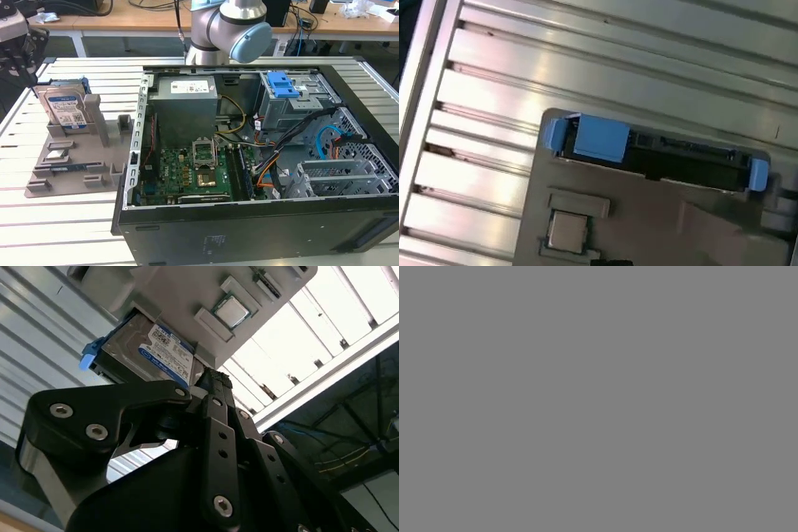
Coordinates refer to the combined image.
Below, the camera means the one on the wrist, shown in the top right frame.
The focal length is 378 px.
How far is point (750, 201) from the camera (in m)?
0.348
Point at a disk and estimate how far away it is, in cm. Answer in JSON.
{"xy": [682, 161], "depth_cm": 20.0}
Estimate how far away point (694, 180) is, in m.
0.200
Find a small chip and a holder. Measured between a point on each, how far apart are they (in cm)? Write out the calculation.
Small chip: at (566, 232), depth ≈ 33.3 cm
Holder: at (663, 232), depth ≈ 34.5 cm
Offset in the image plane ≈ 8.8 cm
Depth offset = 34.5 - 33.3 = 1.2 cm
Distance = √(offset in the image plane² + depth offset²) = √(8.8² + 1.2²) = 8.9 cm
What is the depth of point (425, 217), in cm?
34.9
